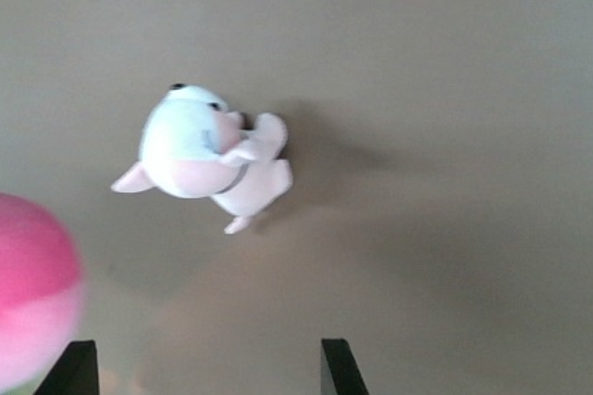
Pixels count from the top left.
(1) Where does the pink toy at x=198, y=154 sit laterally compared with the fingertips? A rough figure will do.
Solution: 29 mm to the left
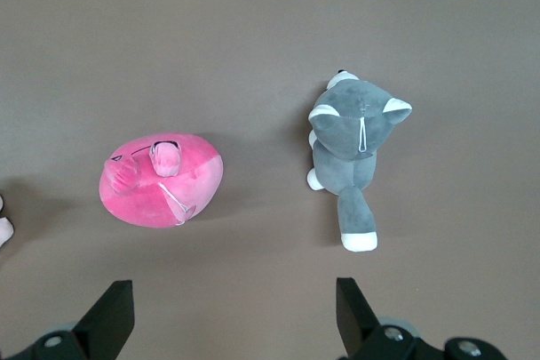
(2) Where does the pink toy at x=160, y=180 sit laterally compared with the fingertips? A rough figure will do.
Solution: 118 mm to the left
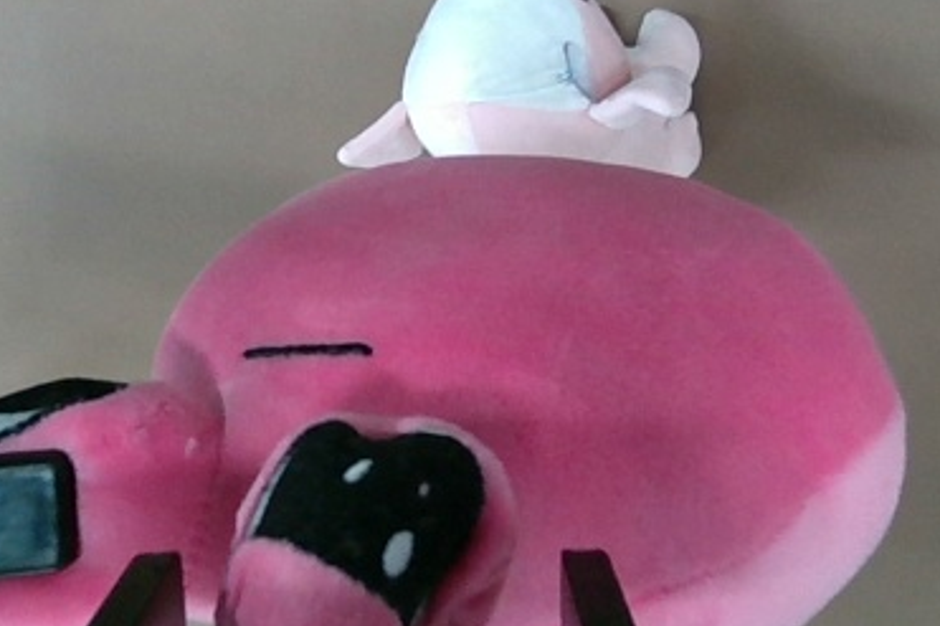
(3) Where does the pink toy at x=459, y=371 sit laterally compared with the fingertips? A rough figure will do.
Solution: 16 mm to the right
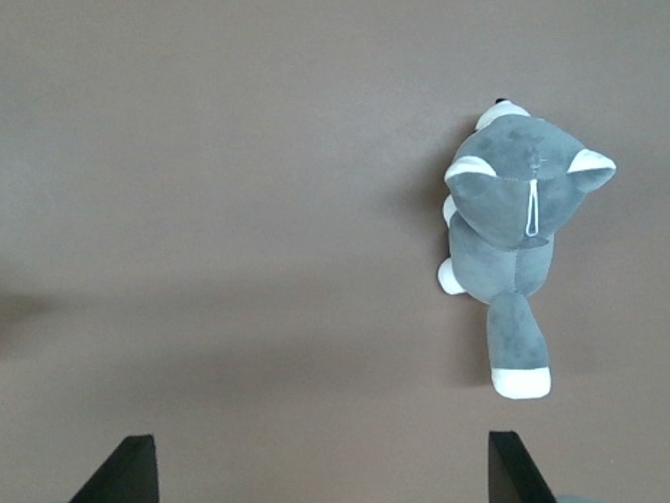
(4) Where does the puppy plush at x=519, y=176 sit laterally compared with the fingertips? A rough figure will do.
Solution: 141 mm to the right
